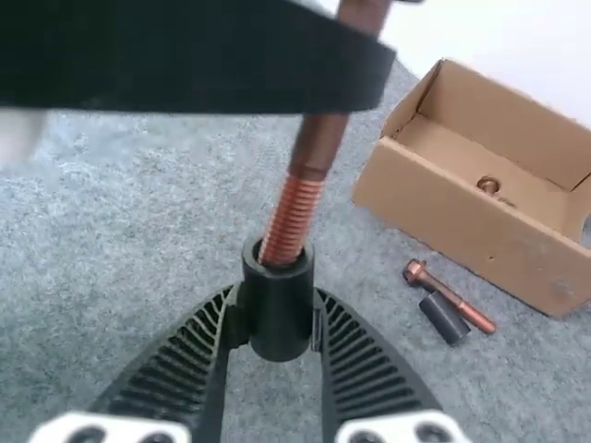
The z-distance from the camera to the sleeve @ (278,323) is 0.109 metres.
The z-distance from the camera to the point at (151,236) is 0.280 metres.
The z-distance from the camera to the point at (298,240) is 0.100 metres.
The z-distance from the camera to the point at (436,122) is 0.462 metres.
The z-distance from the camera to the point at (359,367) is 0.092 metres.
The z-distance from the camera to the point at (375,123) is 0.433 metres.
